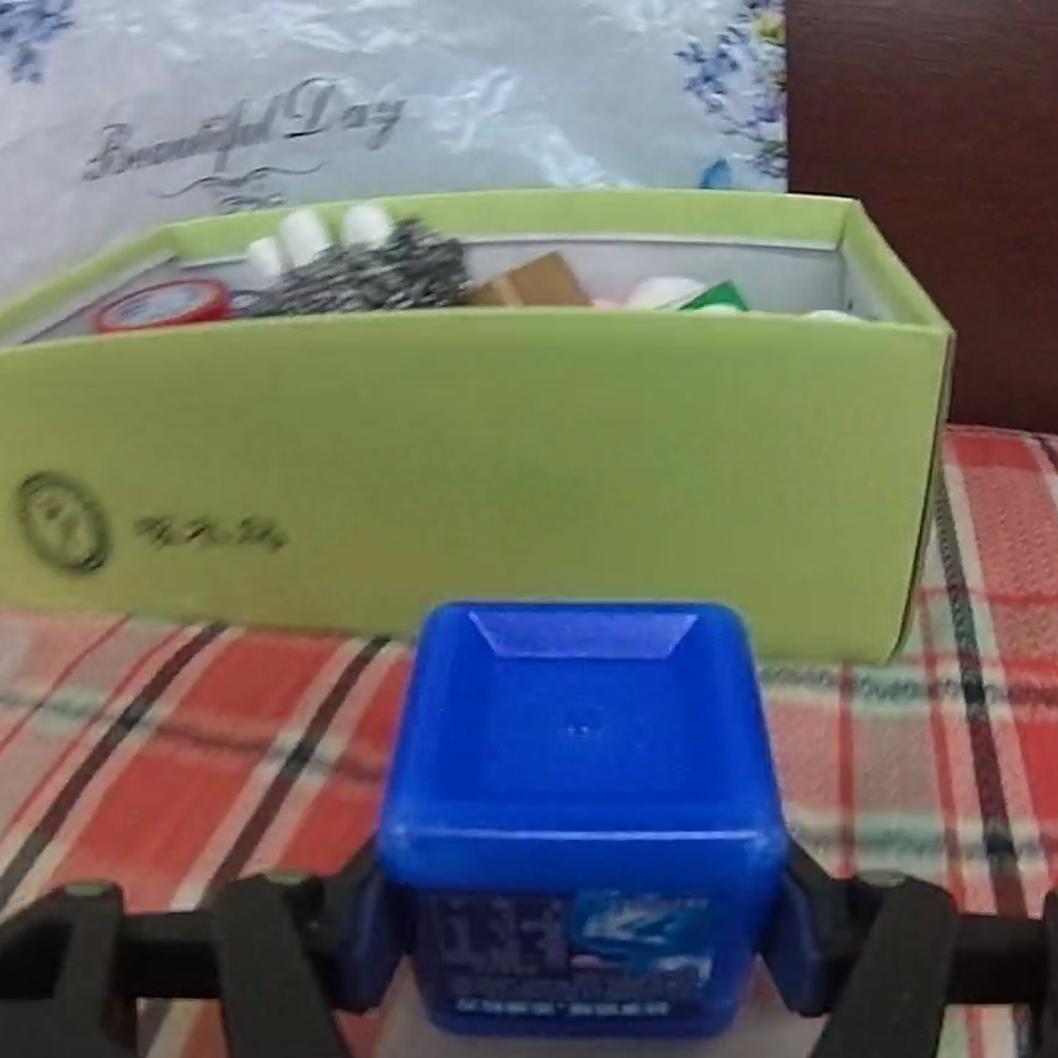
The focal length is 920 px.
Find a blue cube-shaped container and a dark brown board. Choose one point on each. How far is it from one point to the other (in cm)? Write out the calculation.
Blue cube-shaped container: at (577, 767), depth: about 11.4 cm
Dark brown board: at (1008, 127), depth: about 29.6 cm
Difference across the image: about 27.3 cm
Depth difference = 29.6 - 11.4 = 18.2 cm
Distance = sqrt(difference across the image^2 + depth difference^2) = sqrt(27.3^2 + 18.2^2) = 32.8 cm
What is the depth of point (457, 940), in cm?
10.7
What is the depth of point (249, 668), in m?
0.23
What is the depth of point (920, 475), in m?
0.19
